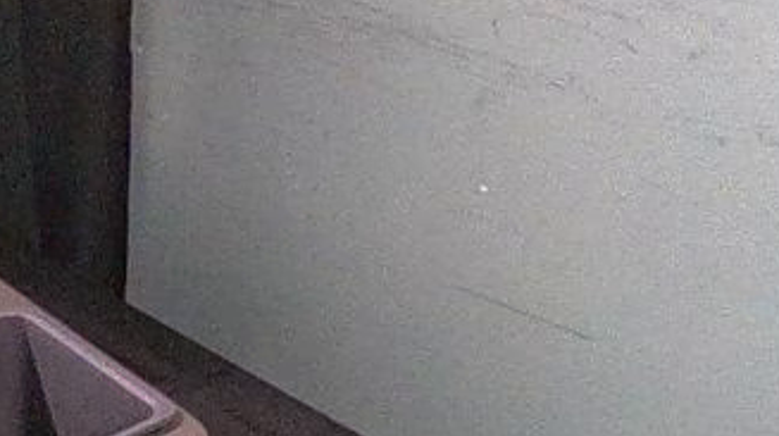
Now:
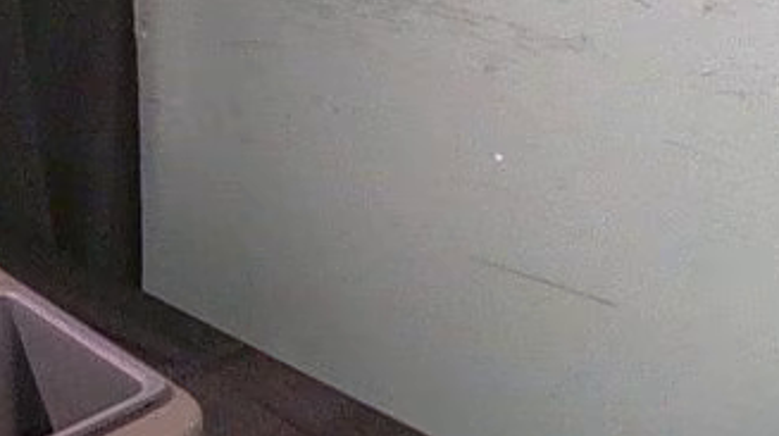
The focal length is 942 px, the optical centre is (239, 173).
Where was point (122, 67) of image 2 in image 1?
[116, 81]
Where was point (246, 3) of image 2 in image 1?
[242, 25]
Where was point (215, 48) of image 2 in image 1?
[209, 67]
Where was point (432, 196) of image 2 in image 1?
[416, 223]
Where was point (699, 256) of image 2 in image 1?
[672, 294]
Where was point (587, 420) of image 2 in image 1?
out of view
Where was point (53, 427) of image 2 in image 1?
out of view
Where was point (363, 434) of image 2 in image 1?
out of view
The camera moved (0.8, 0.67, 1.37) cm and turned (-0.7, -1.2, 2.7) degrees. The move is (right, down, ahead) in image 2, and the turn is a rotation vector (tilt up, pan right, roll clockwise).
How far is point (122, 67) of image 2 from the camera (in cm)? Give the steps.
Same point in image 1: (116, 81)
Lens distortion: small
Corrected for the turn = (116, 81) rotated by (0.7, 1.2, -2.7) degrees = (131, 75)
Shift in x = 131 - 122 = 9 px, too small to triangulate
Depth ≈ 95.3 cm
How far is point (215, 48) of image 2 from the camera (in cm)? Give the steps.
Same point in image 1: (209, 67)
Lens distortion: small
Corrected for the turn = (209, 67) rotated by (0.7, 1.2, -2.7) degrees = (223, 56)
Shift in x = 223 - 215 = 8 px, too small to triangulate
Depth ≈ 91.6 cm
